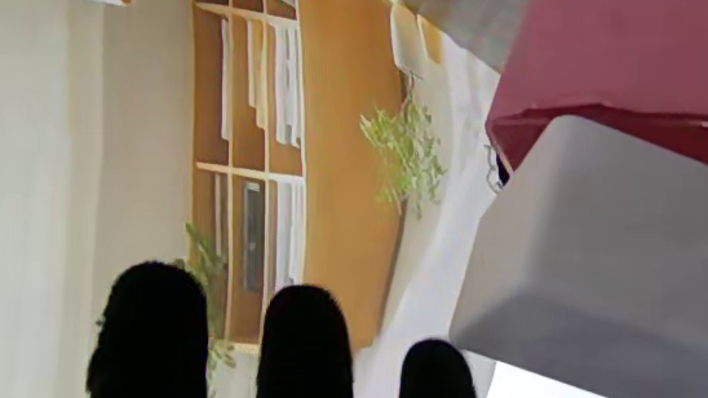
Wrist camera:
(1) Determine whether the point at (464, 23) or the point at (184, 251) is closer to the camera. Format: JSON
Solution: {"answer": "point at (184, 251)"}
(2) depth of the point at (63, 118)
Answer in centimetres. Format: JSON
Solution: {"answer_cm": 40.8}
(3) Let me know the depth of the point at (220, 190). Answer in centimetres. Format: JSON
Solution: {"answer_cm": 49.3}
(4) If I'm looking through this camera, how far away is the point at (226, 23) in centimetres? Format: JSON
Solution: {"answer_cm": 52.1}
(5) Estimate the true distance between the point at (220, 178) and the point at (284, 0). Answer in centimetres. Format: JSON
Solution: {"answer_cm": 17.1}
